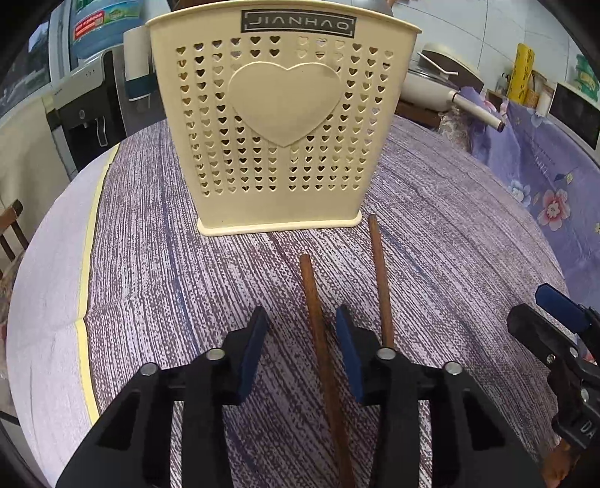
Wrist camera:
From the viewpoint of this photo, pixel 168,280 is 14 centimeters away.
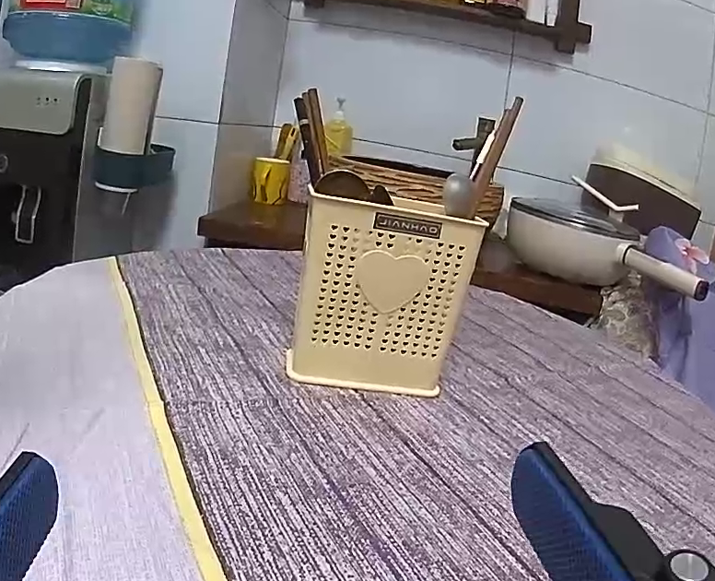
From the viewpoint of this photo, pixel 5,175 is 83 centimeters away.
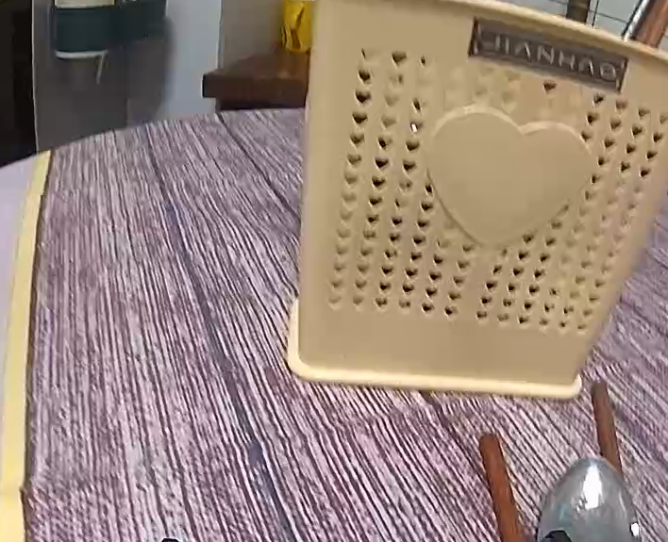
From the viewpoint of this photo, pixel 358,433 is 21 centimeters away.
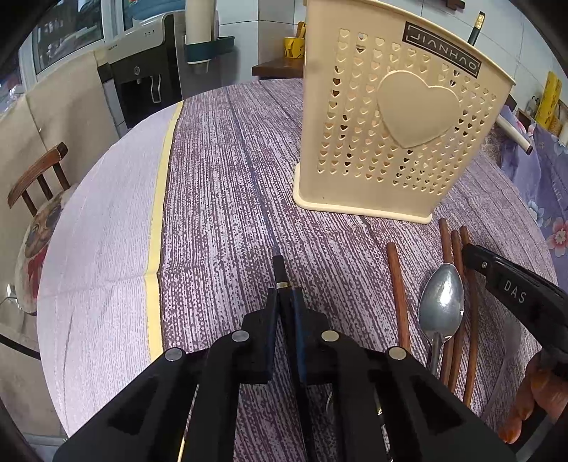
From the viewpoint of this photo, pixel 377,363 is 7 centimeters away.
